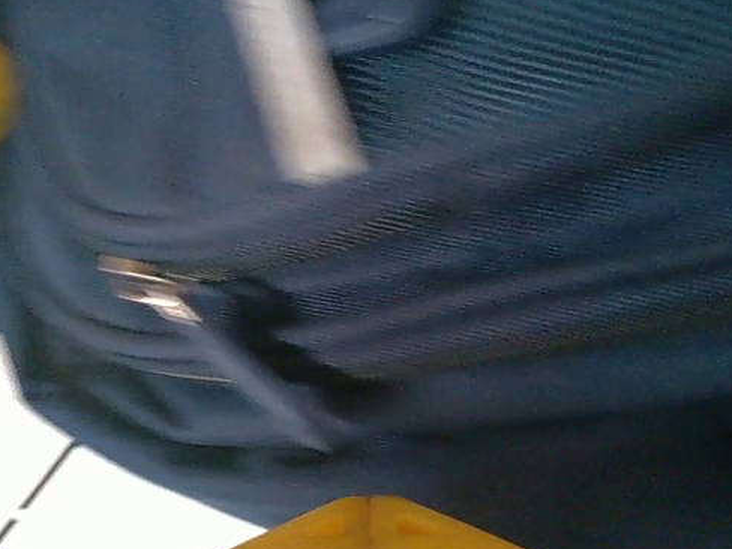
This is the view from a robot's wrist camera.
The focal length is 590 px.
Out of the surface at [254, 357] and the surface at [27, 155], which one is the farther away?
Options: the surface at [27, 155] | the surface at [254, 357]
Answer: the surface at [27, 155]
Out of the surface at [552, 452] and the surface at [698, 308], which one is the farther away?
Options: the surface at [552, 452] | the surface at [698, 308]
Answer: the surface at [552, 452]
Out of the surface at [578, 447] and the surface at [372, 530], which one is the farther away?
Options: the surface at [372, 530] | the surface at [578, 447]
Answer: the surface at [578, 447]
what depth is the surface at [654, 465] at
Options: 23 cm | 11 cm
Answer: 11 cm
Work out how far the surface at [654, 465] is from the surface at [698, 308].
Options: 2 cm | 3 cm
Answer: 3 cm
